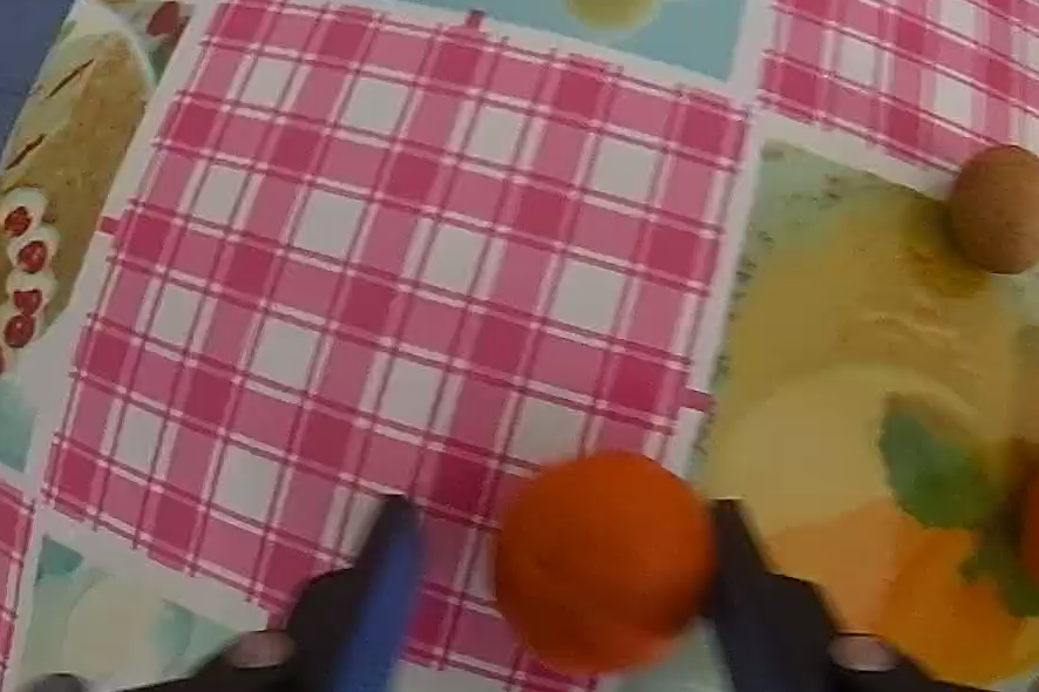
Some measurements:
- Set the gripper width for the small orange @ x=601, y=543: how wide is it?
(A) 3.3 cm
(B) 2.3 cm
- A
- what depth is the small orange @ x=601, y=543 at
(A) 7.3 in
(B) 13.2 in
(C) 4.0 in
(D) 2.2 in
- C
